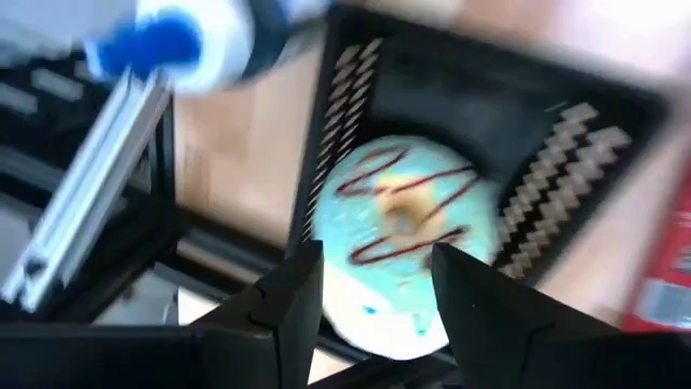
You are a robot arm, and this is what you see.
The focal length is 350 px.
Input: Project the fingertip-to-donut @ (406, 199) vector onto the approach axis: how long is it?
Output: 1.8 in
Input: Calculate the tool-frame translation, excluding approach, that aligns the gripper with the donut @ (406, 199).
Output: 0.6 in right, then 0.1 in up
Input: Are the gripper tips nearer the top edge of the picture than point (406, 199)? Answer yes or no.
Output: no
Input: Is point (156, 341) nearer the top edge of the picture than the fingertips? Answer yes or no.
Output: no
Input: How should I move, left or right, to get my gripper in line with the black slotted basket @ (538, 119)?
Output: right
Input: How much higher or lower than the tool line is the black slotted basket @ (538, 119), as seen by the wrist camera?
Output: 1.3 in up
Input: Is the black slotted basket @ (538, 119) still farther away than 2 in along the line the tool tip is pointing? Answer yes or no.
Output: yes
